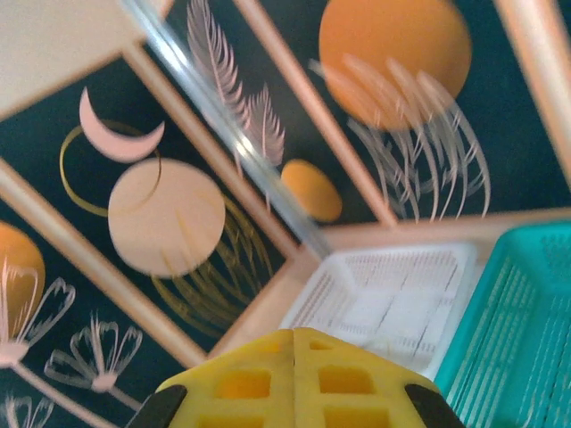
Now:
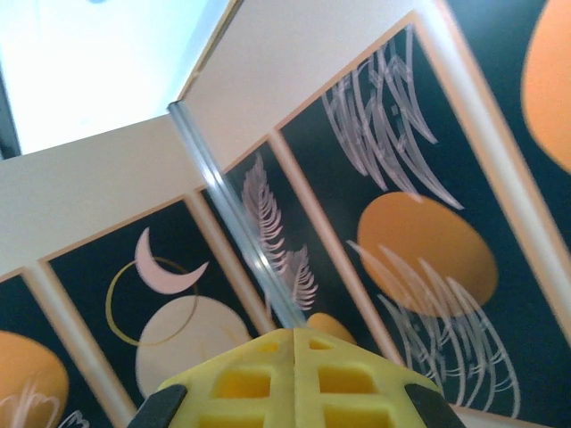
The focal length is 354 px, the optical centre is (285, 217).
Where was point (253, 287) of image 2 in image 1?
[220, 147]
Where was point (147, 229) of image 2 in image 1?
[86, 93]
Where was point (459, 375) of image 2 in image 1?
[432, 189]
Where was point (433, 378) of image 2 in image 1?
[408, 198]
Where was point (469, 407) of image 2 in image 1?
[443, 217]
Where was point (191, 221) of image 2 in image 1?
[136, 79]
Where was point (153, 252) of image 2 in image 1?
[100, 117]
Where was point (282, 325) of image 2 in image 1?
[256, 185]
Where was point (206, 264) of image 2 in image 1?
[162, 124]
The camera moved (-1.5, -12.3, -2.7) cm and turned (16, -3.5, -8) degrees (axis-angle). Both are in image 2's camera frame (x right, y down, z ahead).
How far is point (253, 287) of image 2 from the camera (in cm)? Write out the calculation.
Same point in image 1: (220, 147)
Lens distortion: small
With the camera's turn undone = (220, 147) rotated by (-16, 3.5, 8) degrees = (246, 240)
Shift in y = 240 − 287 = -47 px
Pixels from centre = 240 − 217 = 23 px
Depth = (focal length × move down − pixels from centre × move ahead) / shift = (354 × (-12.3) − 23 × (-2.7)) / (-47) = (-4354.2 − (-62.1)) / (-47) = -4292.1 / (-47) = 91.3 cm
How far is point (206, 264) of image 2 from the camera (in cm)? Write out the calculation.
Same point in image 1: (162, 124)
Lens distortion: small
With the camera's turn undone = (162, 124) rotated by (-16, 3.5, 8) degrees = (197, 212)
Shift in y = 212 − 264 = -52 px
Pixels from centre = 212 − 217 = -5 px
Depth = (focal length × move down − pixels from centre × move ahead) / shift = (354 × (-12.3) − (-5) × (-2.7)) / (-52) = (-4354.2 − 13.5) / (-52) = -4367.7 / (-52) = 84.0 cm
